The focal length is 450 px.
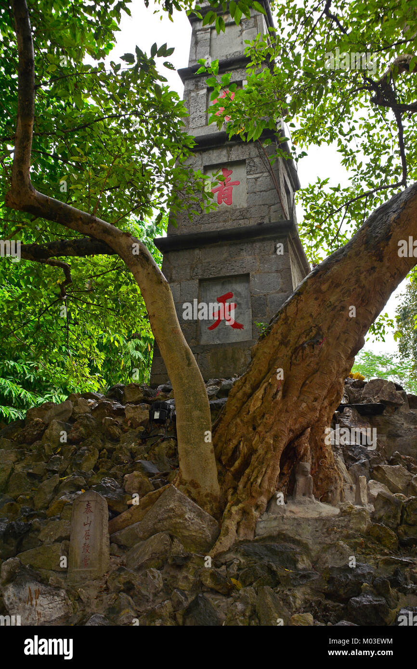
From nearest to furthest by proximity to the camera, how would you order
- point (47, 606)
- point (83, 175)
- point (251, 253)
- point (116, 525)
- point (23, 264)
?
1. point (47, 606)
2. point (116, 525)
3. point (83, 175)
4. point (251, 253)
5. point (23, 264)

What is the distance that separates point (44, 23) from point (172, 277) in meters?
4.33

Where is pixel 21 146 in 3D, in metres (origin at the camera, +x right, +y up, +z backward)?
(-1.77, 1.78, -4.22)

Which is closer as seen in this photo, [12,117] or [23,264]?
[12,117]

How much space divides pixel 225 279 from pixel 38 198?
14.1 ft

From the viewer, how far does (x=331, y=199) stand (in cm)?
809

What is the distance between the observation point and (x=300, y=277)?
954 centimetres

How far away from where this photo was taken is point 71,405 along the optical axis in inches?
239

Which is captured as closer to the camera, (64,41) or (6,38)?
(64,41)

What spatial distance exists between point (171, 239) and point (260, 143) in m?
2.56

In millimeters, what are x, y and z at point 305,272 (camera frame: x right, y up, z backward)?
(2197, 1408, -10148)

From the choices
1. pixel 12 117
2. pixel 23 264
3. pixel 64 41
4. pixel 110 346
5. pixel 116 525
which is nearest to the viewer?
pixel 116 525

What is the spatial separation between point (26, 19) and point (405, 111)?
4.93 metres

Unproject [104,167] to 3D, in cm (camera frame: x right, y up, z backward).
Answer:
(-125, 201, -539)

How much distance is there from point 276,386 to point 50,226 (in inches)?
166

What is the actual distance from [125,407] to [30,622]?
2.96 meters

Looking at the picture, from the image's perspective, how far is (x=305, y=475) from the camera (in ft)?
13.9

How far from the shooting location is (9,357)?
11.7 metres

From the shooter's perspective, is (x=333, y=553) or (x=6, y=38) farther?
(x=6, y=38)

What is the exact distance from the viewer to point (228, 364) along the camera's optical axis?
24.7 feet

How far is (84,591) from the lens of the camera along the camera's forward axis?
11.7 ft

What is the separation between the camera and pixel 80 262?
787 cm

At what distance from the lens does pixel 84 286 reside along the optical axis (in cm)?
771
